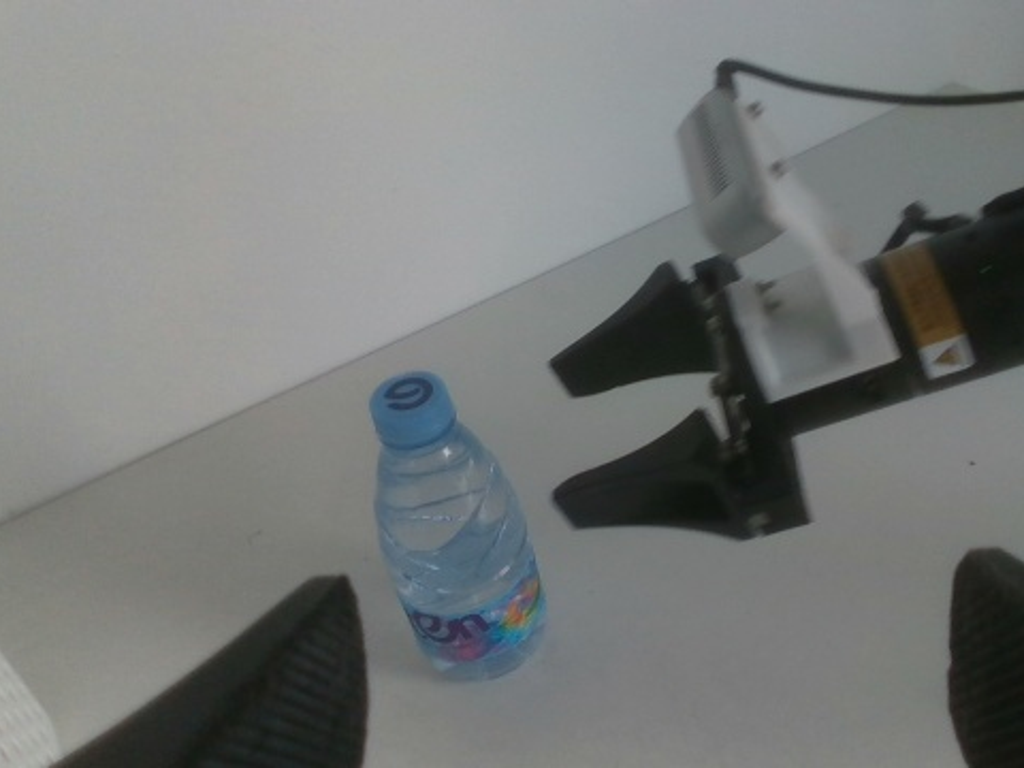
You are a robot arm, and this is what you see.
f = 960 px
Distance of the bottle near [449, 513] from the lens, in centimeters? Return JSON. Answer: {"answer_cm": 42.2}
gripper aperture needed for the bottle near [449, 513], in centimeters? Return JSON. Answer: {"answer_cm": 6.4}
